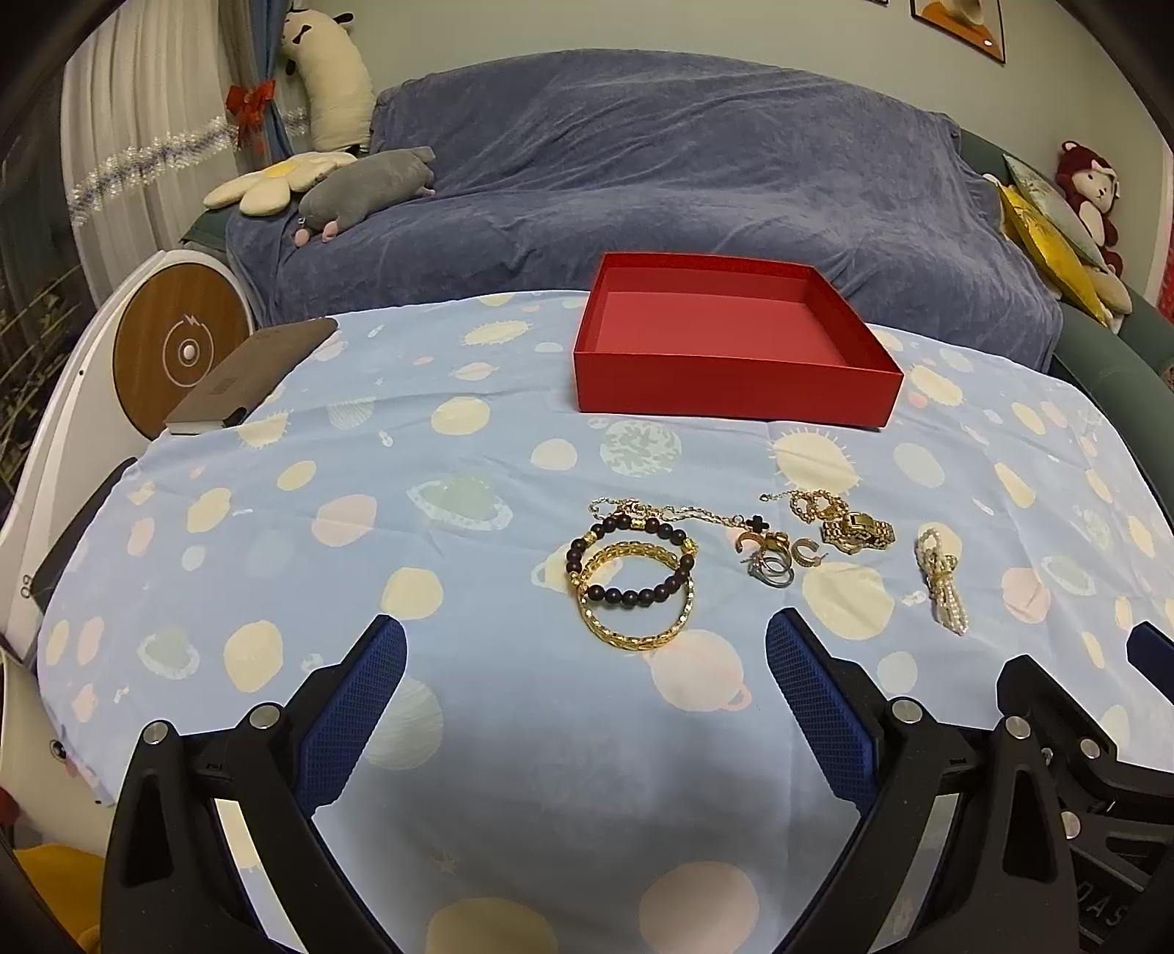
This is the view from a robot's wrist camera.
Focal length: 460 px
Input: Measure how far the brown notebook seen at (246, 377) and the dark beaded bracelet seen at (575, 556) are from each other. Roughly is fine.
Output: 0.43 m
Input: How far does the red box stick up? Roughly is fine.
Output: 0.05 m
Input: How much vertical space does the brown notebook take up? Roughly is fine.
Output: 0.02 m
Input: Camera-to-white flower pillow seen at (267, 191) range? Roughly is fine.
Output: 0.80 m
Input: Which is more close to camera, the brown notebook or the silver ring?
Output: The silver ring
